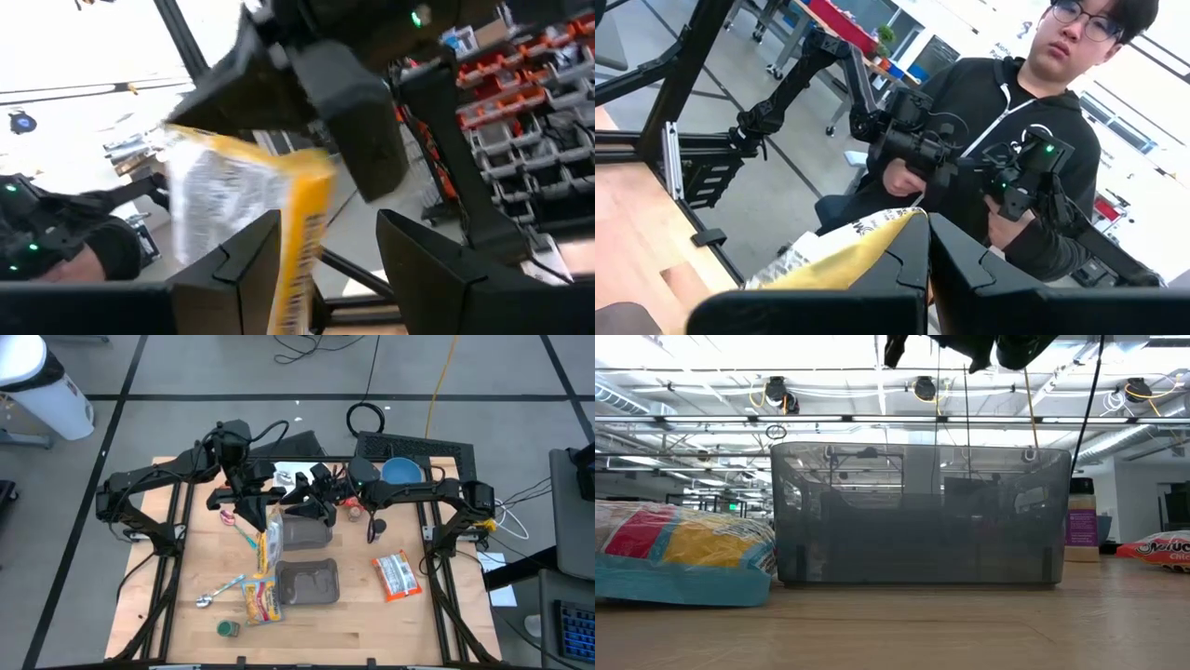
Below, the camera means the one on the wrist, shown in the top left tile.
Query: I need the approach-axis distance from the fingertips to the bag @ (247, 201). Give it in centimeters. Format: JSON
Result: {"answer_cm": 2.2}
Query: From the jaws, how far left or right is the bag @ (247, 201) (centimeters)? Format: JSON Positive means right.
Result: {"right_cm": -3.3}
